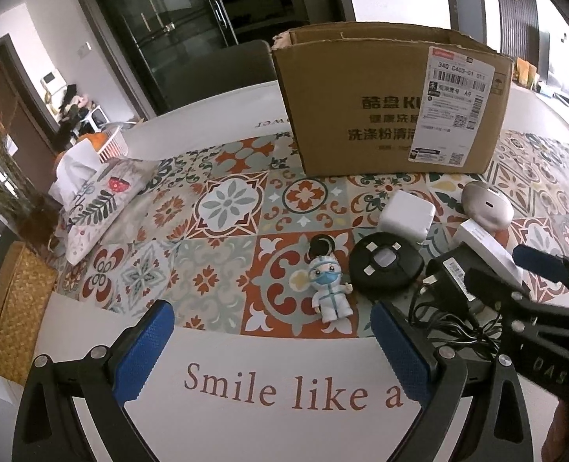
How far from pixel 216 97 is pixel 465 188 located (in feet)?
1.979

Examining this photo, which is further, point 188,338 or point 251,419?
point 188,338

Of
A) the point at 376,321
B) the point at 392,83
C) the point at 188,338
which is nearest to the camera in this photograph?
the point at 376,321

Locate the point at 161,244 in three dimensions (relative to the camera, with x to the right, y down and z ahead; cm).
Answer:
(-14.8, 1.6, 26.7)

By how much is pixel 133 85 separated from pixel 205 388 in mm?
1881

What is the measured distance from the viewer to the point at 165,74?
1.286 meters

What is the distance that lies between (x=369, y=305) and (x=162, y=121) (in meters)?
0.672

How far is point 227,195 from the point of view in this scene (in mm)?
290

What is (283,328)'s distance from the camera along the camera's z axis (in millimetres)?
179

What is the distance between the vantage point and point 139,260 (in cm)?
26.1

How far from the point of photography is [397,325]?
0.281ft

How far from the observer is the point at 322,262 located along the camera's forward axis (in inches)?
6.97

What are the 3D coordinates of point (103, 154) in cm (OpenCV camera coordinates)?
(-39.2, -16.9, 39.8)

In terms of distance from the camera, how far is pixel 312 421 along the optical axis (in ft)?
0.427

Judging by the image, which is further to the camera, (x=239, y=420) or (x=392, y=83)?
(x=392, y=83)

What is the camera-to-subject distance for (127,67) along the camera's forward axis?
1132 millimetres

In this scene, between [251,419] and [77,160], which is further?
[77,160]

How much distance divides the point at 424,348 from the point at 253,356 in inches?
5.44

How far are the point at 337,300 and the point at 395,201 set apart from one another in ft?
0.320

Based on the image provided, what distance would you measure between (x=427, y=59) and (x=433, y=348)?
0.666ft

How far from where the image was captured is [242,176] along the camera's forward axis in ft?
1.000

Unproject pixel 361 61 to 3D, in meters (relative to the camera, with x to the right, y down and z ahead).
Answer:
(0.063, -0.135, 0.151)

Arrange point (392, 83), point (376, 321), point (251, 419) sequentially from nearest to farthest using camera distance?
point (376, 321), point (251, 419), point (392, 83)
